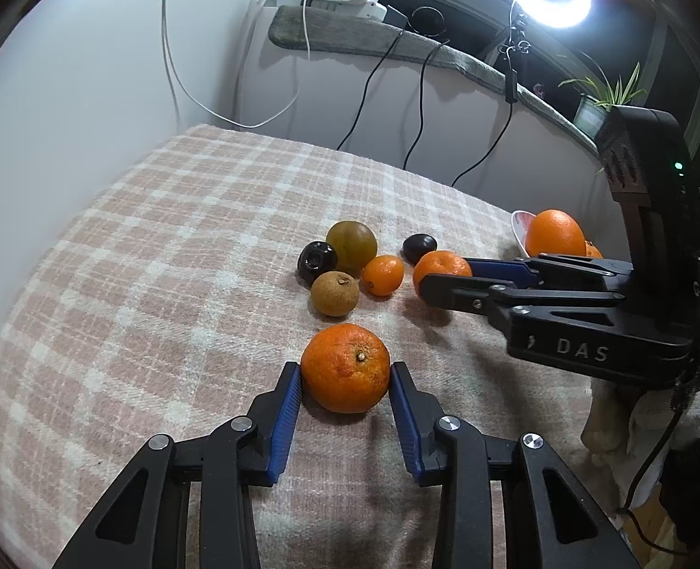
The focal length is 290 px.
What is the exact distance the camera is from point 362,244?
0.577 feet

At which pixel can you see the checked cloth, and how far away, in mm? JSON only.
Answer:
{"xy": [167, 267], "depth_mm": 146}

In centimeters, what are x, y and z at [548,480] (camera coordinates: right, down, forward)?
(5.3, 5.1, 4.7)

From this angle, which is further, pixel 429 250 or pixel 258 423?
pixel 429 250

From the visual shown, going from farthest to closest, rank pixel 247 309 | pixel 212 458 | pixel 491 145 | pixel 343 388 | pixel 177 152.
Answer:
1. pixel 491 145
2. pixel 177 152
3. pixel 247 309
4. pixel 343 388
5. pixel 212 458

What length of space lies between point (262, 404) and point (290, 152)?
27.2 centimetres

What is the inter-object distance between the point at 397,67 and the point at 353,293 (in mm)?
431

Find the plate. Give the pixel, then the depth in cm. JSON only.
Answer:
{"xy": [520, 225], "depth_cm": 27.2}

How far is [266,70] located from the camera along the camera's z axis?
37.3 cm

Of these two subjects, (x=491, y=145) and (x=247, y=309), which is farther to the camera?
(x=491, y=145)

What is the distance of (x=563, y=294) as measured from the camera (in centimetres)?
9.7

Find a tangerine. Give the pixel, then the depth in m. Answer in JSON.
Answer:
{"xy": [345, 367], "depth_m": 0.103}

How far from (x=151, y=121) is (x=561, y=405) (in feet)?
1.523

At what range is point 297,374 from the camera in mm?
111

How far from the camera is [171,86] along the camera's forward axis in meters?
0.220

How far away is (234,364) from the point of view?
4.80 inches

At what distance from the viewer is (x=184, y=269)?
5.87 inches

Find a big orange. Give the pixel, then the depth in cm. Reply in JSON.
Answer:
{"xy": [555, 233], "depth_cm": 20.0}

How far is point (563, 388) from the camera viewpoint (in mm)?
164

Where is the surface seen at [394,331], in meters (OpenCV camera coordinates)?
(0.026, 0.027, 0.162)

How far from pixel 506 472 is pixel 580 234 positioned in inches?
9.54
